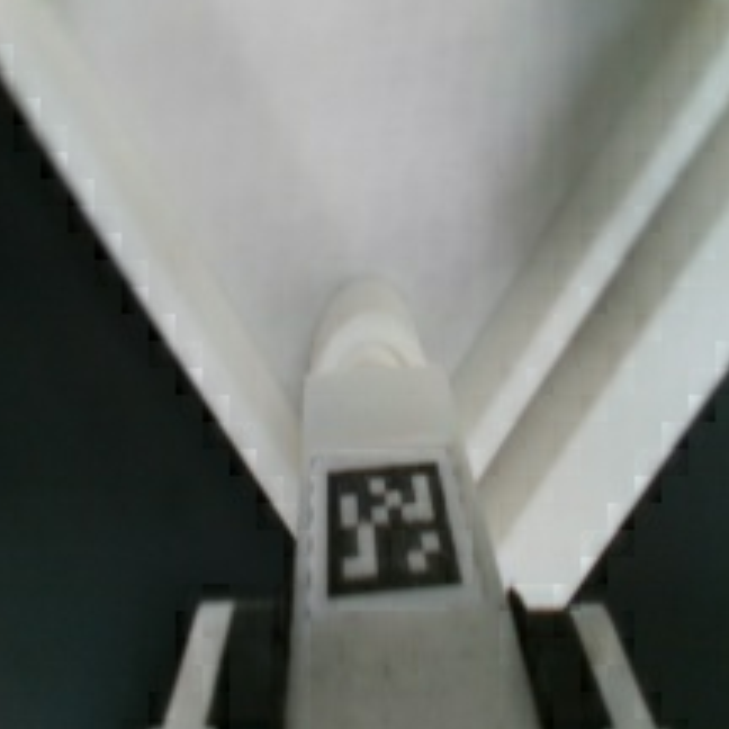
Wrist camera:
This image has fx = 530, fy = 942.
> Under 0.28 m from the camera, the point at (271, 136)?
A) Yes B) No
A) Yes
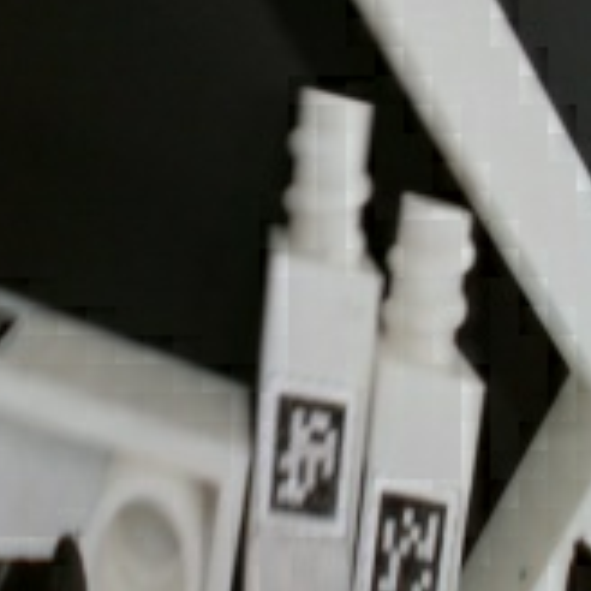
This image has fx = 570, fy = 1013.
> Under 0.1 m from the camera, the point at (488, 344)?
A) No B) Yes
A) No
